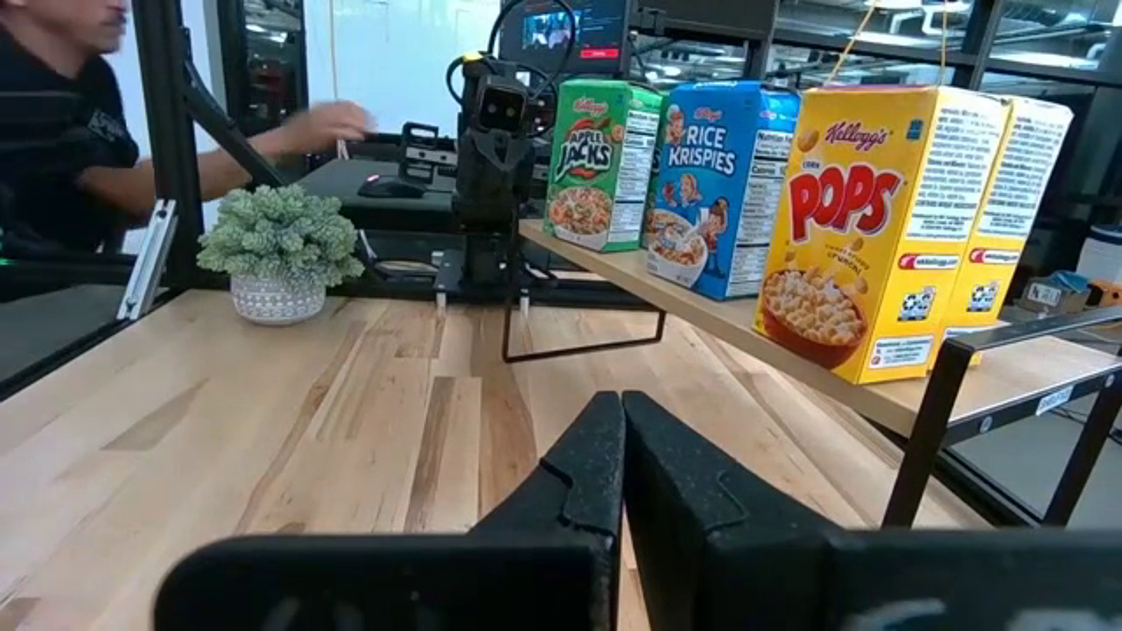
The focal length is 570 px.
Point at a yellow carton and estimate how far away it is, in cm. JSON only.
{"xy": [1035, 130], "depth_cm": 22.9}
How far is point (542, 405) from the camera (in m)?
0.509
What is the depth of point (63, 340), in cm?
53.7
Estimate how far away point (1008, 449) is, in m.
0.462
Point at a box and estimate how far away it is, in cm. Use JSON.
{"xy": [894, 151], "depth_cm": 22.0}
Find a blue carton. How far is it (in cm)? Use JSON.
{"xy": [730, 116], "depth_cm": 32.1}
